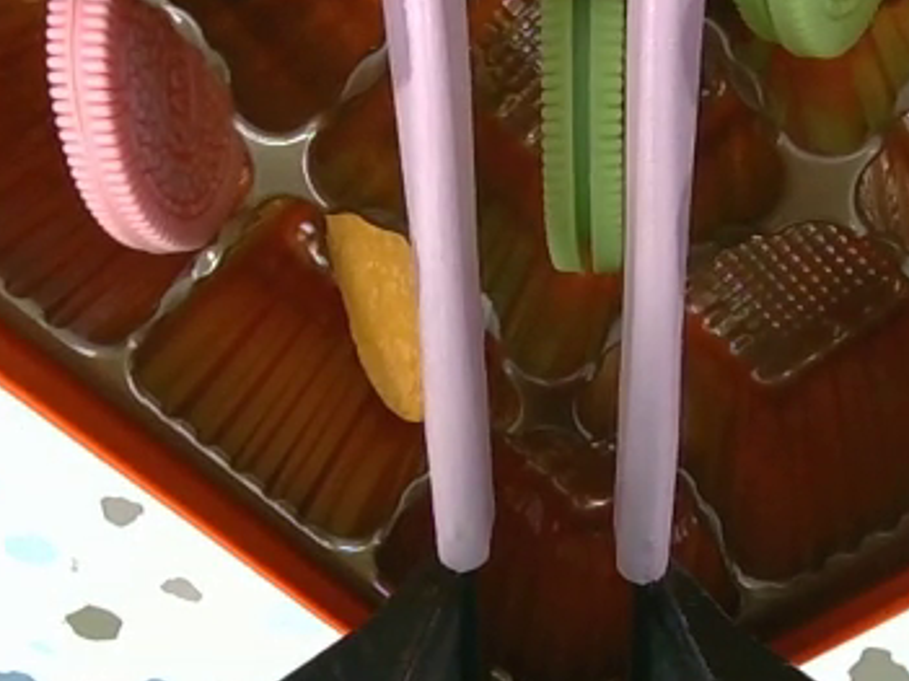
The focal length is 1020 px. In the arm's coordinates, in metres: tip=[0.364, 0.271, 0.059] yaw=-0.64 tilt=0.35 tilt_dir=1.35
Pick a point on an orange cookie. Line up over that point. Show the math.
Orange cookie: pixel (374, 267)
Where the gripper would land: (594, 401)
Gap right in the image ≈ -0.028 m
Gap up in the image ≈ 0.038 m
Image right, in the arm's axes = (cos(yaw), sin(yaw)) = (cos(-0.64), sin(-0.64)) = (0.802, -0.597)
Image up, in the arm's axes = (-sin(yaw), cos(yaw)) = (0.597, 0.802)
Move = gap right · image right + gap up · image up = -0.028 · (0.802, -0.597) + 0.038 · (0.597, 0.802) = (0.000, 0.047) m
New position = tip + move = (0.364, 0.271) + (0.000, 0.047) = (0.364, 0.318) m
Length of the move = √(0.000² + 0.047²) = 0.047 m
Already lined up (within 0.02 m)? 0.047 ≥ 0.02, so no
